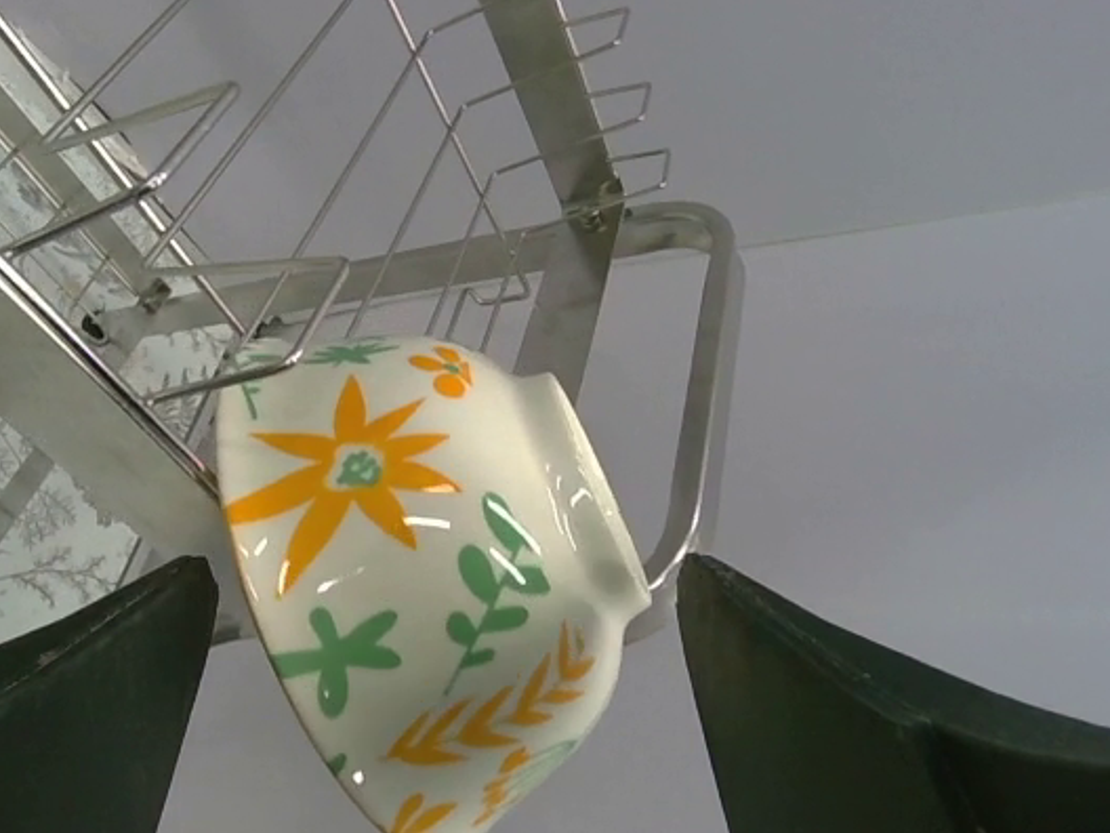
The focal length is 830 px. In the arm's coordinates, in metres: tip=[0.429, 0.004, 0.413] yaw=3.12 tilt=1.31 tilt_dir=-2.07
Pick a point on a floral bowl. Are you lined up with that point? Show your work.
Floral bowl: at (442, 577)
Going straight down, the gripper lands at: (443, 565)
Gap right in the picture ≈ -0.012 m
Gap up in the picture ≈ -0.002 m
Picture right, in the arm's axes = (cos(yaw), sin(yaw)) = (cos(3.12), sin(3.12)) = (-1.000, 0.022)
Picture up, in the arm's axes = (-sin(yaw), cos(yaw)) = (-0.022, -1.000)
Move = gap right * picture right + gap up * picture up = -0.012 * (-1.000, 0.022) + (-0.002) * (-0.022, -1.000) = (0.012, 0.002) m
Target = tip + move = (0.429, 0.004) + (0.012, 0.002) = (0.441, 0.006) m
Length of the move = sqrt(0.012^2 + 0.002^2) = 0.012 m
Lined up (within 0.02 m)? 0.012 < 0.02, so yes
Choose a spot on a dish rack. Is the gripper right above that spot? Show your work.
Dish rack: at (9, 324)
Going straight down, the gripper lands at: (443, 565)
Gap right in the picture ≈ -0.065 m
Gap up in the picture ≈ 0.032 m
Picture right, in the arm's axes = (cos(yaw), sin(yaw)) = (cos(3.12), sin(3.12)) = (-1.000, 0.022)
Picture up, in the arm's axes = (-sin(yaw), cos(yaw)) = (-0.022, -1.000)
Move = gap right * picture right + gap up * picture up = -0.065 * (-1.000, 0.022) + 0.032 * (-0.022, -1.000) = (0.064, -0.033) m
Target = tip + move = (0.429, 0.004) + (0.064, -0.033) = (0.493, -0.029) m
Length of the move = sqrt(0.064^2 + (-0.033)^2) = 0.072 m
Lined up (within 0.02 m)? 0.072 >= 0.02, so no
